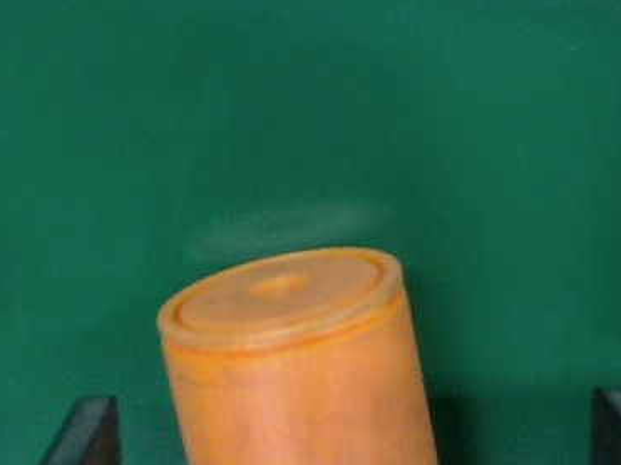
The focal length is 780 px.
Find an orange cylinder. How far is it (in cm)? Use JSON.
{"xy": [292, 357], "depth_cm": 13.0}
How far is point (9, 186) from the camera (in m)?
0.165
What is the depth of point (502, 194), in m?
0.160
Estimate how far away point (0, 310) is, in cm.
16.8
